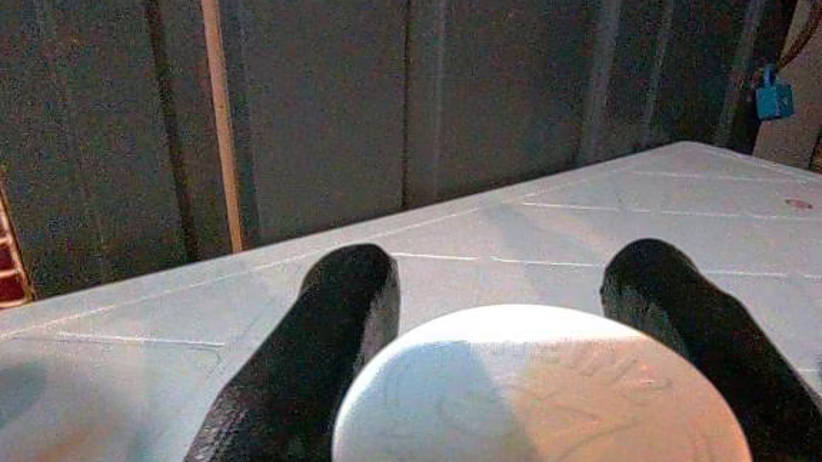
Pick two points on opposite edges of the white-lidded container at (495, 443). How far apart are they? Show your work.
Physical size ≈ 4.1 cm
Edges: (332, 443), (746, 443)
Size in pixels = 746 - 332 = 414 px
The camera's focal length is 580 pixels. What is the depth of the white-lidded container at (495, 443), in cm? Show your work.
Distance = focal length * physical size / size in pixels = 580 * 4.1 / 414 = 5.7 cm
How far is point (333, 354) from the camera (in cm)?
6.7
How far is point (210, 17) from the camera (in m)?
0.35
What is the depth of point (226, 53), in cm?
35.5
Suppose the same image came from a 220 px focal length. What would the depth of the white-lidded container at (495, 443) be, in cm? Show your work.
Distance = focal length * physical size / size in pixels = 220 * 4.1 / 414 = 2.2 cm
